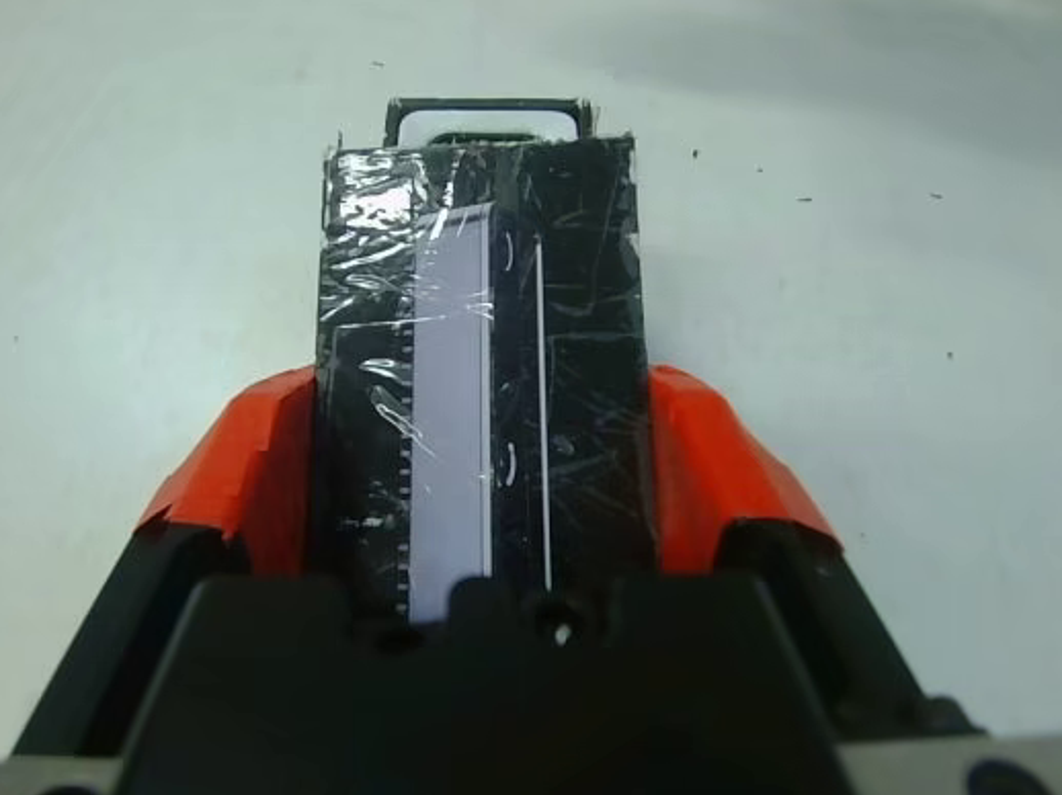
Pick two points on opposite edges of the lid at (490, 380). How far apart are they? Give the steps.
Real span ≈ 5.8 cm
Opposite edges: (321, 388), (646, 373)
Apparent span = sqrt((646 - 321)^2 + (388 - 373)^2) = 325 px
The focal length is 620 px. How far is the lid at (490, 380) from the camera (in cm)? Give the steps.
Depth = focal length * real span / apparent span = 620 * 5.8 / 325 = 11.1 cm
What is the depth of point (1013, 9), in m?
0.20
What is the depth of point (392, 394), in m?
0.11
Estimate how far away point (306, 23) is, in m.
0.20
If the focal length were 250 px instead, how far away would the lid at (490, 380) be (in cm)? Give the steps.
Depth = focal length * real span / apparent span = 250 * 5.8 / 325 = 4.5 cm
